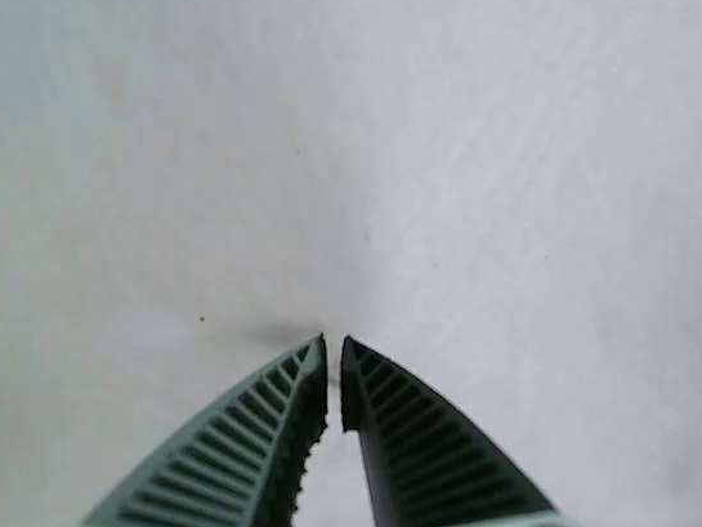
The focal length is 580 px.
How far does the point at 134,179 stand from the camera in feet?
0.40

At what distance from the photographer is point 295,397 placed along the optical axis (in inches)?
4.08

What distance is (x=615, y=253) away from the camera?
0.13 meters

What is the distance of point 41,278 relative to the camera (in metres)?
0.12

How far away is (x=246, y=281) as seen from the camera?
0.417 feet

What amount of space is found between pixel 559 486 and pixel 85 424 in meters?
0.11

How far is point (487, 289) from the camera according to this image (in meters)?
0.13

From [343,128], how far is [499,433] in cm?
7.9

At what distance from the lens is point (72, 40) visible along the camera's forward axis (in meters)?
0.12

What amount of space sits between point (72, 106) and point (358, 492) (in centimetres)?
10.4

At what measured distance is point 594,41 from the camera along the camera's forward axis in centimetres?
12.2

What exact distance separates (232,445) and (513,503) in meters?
0.04

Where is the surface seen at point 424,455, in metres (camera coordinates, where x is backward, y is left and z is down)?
(-0.090, -0.011, 0.030)

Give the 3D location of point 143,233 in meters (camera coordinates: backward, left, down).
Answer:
(-0.124, 0.044, -0.006)

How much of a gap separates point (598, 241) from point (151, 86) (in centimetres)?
10.2

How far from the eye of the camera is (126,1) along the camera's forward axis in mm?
116

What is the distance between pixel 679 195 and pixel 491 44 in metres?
0.05

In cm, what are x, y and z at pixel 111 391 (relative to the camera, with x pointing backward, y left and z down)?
(-12.9, 5.2, 2.8)
